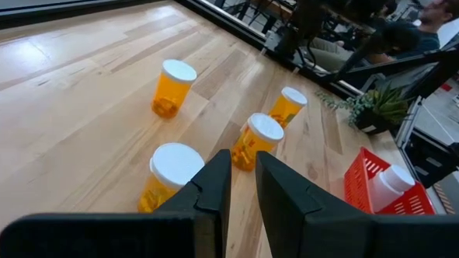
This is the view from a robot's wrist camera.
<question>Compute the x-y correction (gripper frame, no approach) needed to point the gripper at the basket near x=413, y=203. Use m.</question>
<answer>0.269 right, then 0.184 down</answer>
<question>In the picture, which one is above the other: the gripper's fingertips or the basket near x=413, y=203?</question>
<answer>the gripper's fingertips</answer>
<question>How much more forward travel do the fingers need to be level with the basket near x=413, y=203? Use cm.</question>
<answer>20.6</answer>
